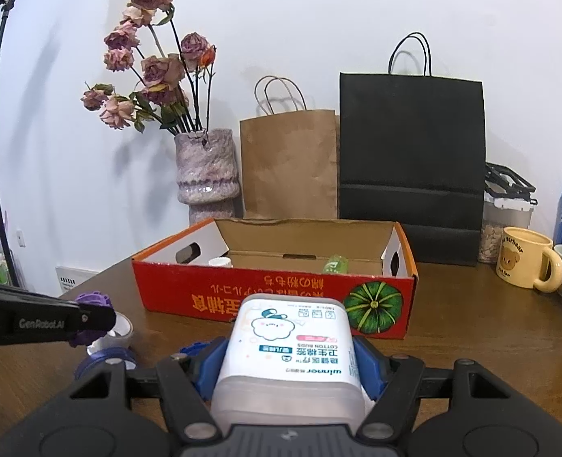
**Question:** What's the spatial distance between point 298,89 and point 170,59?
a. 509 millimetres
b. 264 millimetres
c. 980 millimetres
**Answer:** b

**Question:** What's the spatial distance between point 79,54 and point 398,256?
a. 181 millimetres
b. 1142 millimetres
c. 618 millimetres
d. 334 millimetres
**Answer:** b

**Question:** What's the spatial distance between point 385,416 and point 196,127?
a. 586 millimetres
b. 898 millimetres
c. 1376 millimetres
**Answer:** a

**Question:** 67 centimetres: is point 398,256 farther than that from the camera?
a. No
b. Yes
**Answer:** a

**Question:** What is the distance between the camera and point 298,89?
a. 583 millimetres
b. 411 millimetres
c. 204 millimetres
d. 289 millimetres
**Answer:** a

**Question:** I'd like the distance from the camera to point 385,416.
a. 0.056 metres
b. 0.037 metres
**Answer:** a

